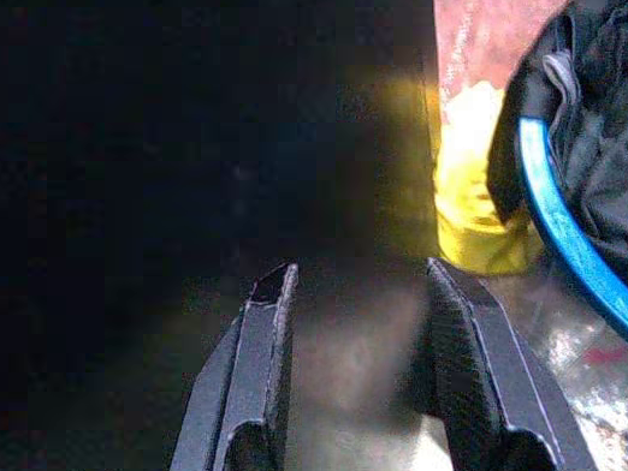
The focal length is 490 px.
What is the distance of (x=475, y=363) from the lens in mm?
77

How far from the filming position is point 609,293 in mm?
229

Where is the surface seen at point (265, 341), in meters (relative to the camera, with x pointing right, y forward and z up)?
(-0.008, 0.082, -0.018)

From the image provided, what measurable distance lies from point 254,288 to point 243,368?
0.078 feet

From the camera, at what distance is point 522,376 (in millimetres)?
74

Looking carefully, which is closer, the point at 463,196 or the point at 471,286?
the point at 471,286

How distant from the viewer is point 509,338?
0.080 meters

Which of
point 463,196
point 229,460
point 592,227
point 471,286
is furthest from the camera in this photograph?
point 463,196

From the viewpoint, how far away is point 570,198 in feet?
0.871

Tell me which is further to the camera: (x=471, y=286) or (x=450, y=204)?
(x=450, y=204)

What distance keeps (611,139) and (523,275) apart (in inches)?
11.63

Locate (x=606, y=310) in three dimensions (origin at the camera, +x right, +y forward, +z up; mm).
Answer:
(135, 230, -35)

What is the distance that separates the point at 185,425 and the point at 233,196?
69 millimetres

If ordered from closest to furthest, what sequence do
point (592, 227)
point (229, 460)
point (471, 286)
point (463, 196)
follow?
point (229, 460)
point (471, 286)
point (592, 227)
point (463, 196)

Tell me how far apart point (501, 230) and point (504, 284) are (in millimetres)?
76

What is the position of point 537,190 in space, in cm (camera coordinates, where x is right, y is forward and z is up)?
(11.9, 26.4, 2.4)

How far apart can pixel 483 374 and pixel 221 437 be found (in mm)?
40

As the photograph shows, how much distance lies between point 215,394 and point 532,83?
0.928ft

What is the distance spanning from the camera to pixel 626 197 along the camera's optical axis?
9.55 inches

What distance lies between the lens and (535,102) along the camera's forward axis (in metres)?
0.281

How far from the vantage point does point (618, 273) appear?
24.3 cm

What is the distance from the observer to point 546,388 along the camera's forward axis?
7.3 centimetres

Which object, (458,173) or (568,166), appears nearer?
(568,166)
